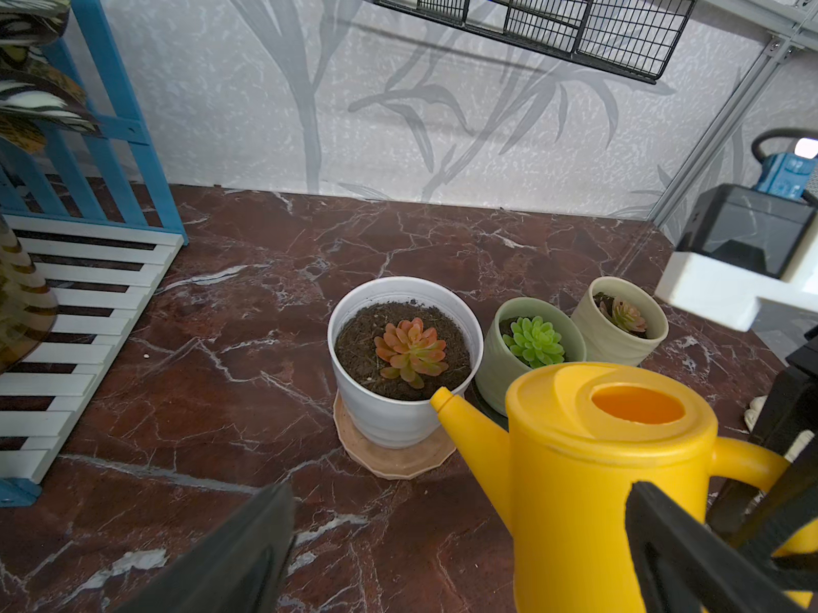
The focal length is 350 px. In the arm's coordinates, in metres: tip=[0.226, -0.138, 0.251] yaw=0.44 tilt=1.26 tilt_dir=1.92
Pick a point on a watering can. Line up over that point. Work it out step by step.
Watering can: pixel (610, 426)
Where the gripper would land: (375, 607)
Gap right in the image ≈ 0.073 m
Gap up in the image ≈ 0.038 m
Image right, in the arm's axes = (cos(yaw), sin(yaw)) = (cos(0.44), sin(0.44)) = (0.905, 0.426)
Image up, in the arm's axes = (-sin(yaw), cos(yaw)) = (-0.426, 0.905)
Move = gap right × image right + gap up × image up = 0.073 × (0.905, 0.426) + 0.038 × (-0.426, 0.905) = (0.050, 0.065) m
New position = tip + move = (0.226, -0.138) + (0.050, 0.065) = (0.276, -0.073) m
Distance to move = √(0.050² + 0.065²) = 0.082 m
Already lined up (within 0.02 m)? 0.082 ≥ 0.02, so no
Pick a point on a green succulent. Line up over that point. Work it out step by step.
Green succulent: pixel (535, 338)
Where the gripper would land: (375, 607)
Gap right in the image ≈ 0.126 m
Gap up in the image ≈ 0.199 m
Image right, in the arm's axes = (cos(yaw), sin(yaw)) = (cos(0.44), sin(0.44)) = (0.905, 0.426)
Image up, in the arm's axes = (-sin(yaw), cos(yaw)) = (-0.426, 0.905)
Move = gap right × image right + gap up × image up = 0.126 × (0.905, 0.426) + 0.199 × (-0.426, 0.905) = (0.029, 0.234) m
New position = tip + move = (0.226, -0.138) + (0.029, 0.234) = (0.255, 0.096) m
Distance to move = √(0.029² + 0.234²) = 0.236 m
Already lined up (within 0.02 m)? 0.236 ≥ 0.02, so no
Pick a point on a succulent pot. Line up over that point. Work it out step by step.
Succulent pot: pixel (504, 368)
Where the gripper would land: (375, 607)
Gap right in the image ≈ 0.094 m
Gap up in the image ≈ 0.170 m
Image right, in the arm's axes = (cos(yaw), sin(yaw)) = (cos(0.44), sin(0.44)) = (0.905, 0.426)
Image up, in the arm's axes = (-sin(yaw), cos(yaw)) = (-0.426, 0.905)
Move = gap right × image right + gap up × image up = 0.094 × (0.905, 0.426) + 0.170 × (-0.426, 0.905) = (0.013, 0.194) m
New position = tip + move = (0.226, -0.138) + (0.013, 0.194) = (0.239, 0.056) m
Distance to move = √(0.013² + 0.194²) = 0.194 m
Already lined up (within 0.02 m)? 0.194 ≥ 0.02, so no
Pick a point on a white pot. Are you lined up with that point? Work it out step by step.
White pot: pixel (614, 347)
Where the gripper would land: (375, 607)
Gap right in the image ≈ 0.235 m
Gap up in the image ≈ 0.220 m
Image right, in the arm's axes = (cos(yaw), sin(yaw)) = (cos(0.44), sin(0.44)) = (0.905, 0.426)
Image up, in the arm's axes = (-sin(yaw), cos(yaw)) = (-0.426, 0.905)
Move = gap right × image right + gap up × image up = 0.235 × (0.905, 0.426) + 0.220 × (-0.426, 0.905) = (0.119, 0.299) m
New position = tip + move = (0.226, -0.138) + (0.119, 0.299) = (0.345, 0.161) m
Distance to move = √(0.119² + 0.299²) = 0.322 m
Lined up (within 0.02 m)? 0.322 ≥ 0.02, so no
